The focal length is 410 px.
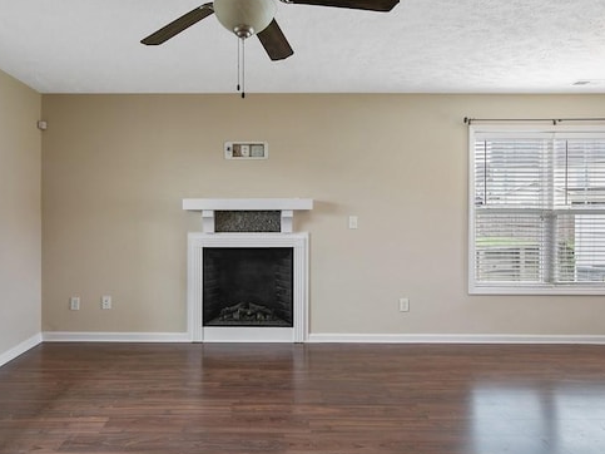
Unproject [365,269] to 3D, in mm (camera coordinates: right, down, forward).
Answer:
(598, 406, 4106)

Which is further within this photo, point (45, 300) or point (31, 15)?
point (45, 300)

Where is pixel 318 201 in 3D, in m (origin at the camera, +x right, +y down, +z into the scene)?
(0.15, -0.25, 4.06)

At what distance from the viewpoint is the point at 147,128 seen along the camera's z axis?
392 cm

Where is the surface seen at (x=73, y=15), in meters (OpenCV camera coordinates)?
(-1.36, -1.25, 2.32)

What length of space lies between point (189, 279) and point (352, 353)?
5.44 ft

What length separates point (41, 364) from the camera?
3.28 m

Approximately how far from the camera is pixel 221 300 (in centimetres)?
422

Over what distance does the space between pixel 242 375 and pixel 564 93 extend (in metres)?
3.91

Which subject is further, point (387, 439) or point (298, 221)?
point (298, 221)

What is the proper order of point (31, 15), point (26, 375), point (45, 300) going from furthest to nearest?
point (45, 300), point (26, 375), point (31, 15)

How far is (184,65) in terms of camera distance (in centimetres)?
319

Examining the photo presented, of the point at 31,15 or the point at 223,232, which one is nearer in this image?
the point at 31,15

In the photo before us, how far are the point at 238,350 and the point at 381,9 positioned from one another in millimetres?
3033

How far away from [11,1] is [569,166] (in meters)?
4.68

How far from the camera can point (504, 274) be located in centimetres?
422

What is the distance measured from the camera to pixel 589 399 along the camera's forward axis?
9.76ft

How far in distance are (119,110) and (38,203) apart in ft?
3.89

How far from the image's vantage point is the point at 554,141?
13.7 ft

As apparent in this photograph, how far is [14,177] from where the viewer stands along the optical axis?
3382mm

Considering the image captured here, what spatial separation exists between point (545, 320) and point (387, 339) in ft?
4.99

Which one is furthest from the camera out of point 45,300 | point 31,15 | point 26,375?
point 45,300

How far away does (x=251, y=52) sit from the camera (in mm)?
2947
